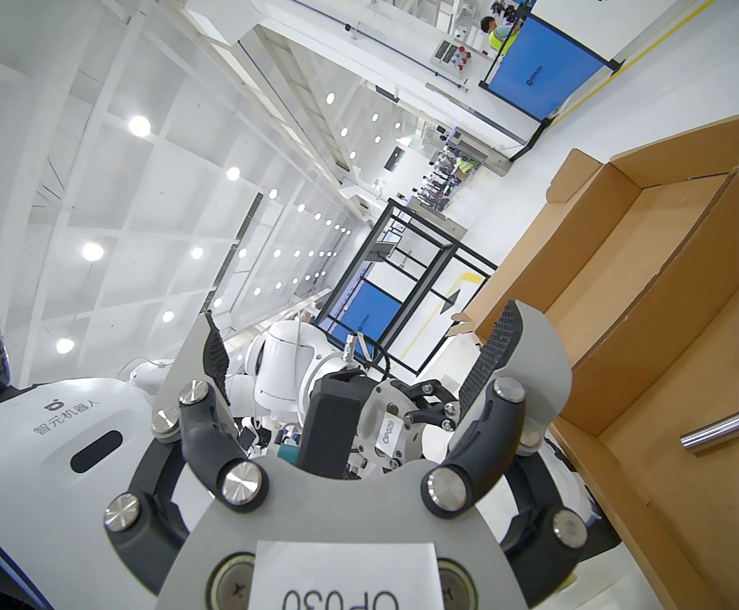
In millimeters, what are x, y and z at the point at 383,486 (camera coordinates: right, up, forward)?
(3, -45, 59)

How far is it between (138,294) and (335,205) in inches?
139.68

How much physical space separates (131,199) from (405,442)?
12.375ft

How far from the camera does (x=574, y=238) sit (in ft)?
1.364

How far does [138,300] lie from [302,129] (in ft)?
10.987

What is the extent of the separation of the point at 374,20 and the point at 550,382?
342.0 cm

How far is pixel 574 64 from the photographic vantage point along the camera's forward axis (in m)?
2.335

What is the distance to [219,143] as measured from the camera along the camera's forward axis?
131.15 inches

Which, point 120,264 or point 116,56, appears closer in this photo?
point 116,56

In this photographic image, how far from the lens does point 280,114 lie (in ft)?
11.750

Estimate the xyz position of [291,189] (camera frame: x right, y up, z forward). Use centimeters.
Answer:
(-139.4, 167.0, 487.2)

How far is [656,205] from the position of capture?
0.342 metres

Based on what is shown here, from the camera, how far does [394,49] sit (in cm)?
254.2

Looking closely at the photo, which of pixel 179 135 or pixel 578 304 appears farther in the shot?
pixel 179 135

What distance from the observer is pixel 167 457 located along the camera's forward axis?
7.0 centimetres

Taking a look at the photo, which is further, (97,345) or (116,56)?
(97,345)

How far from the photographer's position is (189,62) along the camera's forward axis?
101.15 inches
